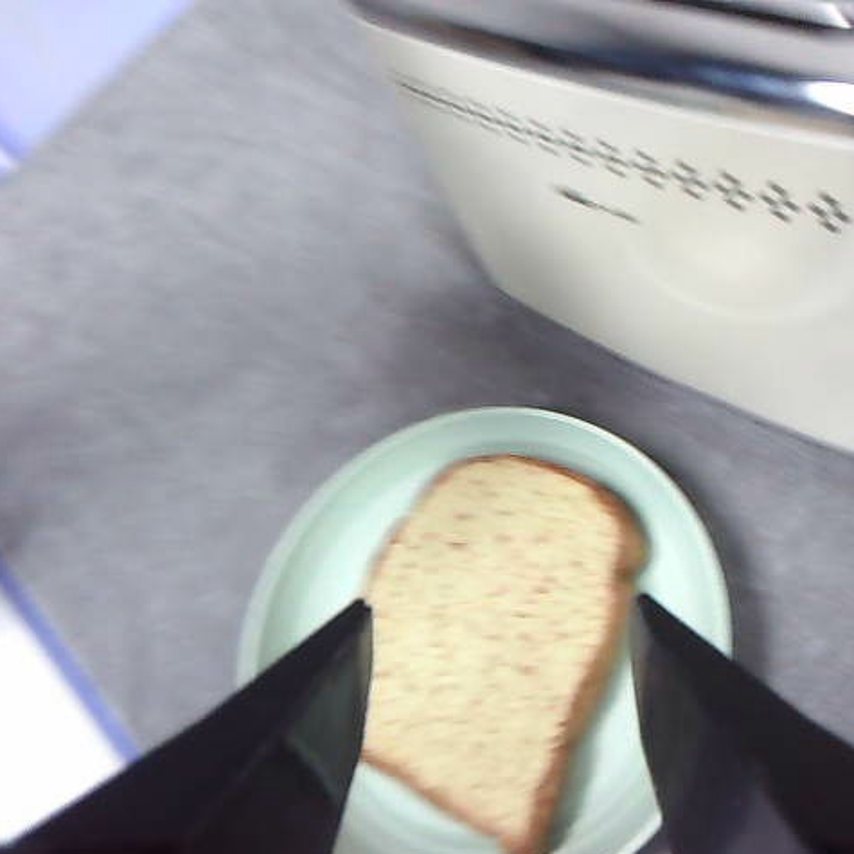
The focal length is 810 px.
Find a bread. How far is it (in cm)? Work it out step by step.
Location: (500, 588)
Edges: (428, 797), (546, 462)
Size in pixels = √((546 - 428)² + (797 - 462)²) = 355 px
Physical size ≈ 14.1 cm
Distance from the camera = focal length · physical size / size in pixels = 810 · 14.1 / 355 = 32.2 cm
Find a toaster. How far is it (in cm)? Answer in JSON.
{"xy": [788, 202], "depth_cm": 21.5}
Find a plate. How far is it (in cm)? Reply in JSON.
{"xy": [320, 561], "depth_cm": 37.3}
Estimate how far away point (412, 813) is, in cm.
32.0
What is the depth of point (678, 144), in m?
0.223
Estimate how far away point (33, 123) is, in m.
1.169
